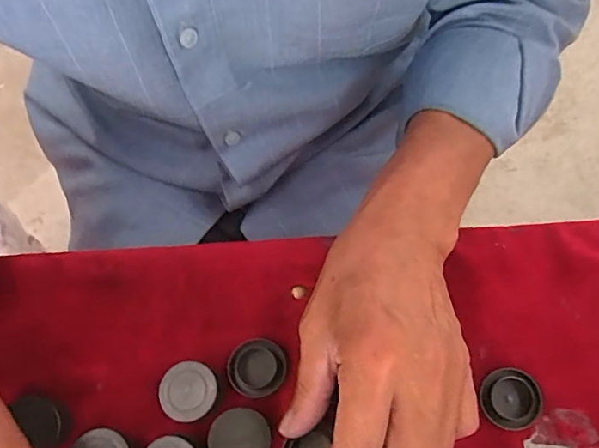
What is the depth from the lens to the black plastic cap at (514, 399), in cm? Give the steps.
Edge pixels: (478, 399), (542, 399)
True size across the view ≈ 3.6 cm
Size in pixels = 542 − 478 = 64 px
Focal length ≈ 500 px
Depth = focal length × true size / size in pixels = 500 × 3.6 / 64 = 28.1 cm
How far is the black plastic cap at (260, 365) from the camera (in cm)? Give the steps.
Edge pixels: (226, 368), (287, 368)
True size across the view ≈ 3.5 cm
Size in pixels = 287 − 226 = 61 px
Depth = focal length × true size / size in pixels = 500 × 3.5 / 61 = 28.7 cm
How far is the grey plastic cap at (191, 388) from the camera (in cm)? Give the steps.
Edge pixels: (187, 360), (187, 423)
True size across the view ≈ 3.5 cm
Size in pixels = 423 − 360 = 63 px
Depth = focal length × true size / size in pixels = 500 × 3.5 / 63 = 27.8 cm
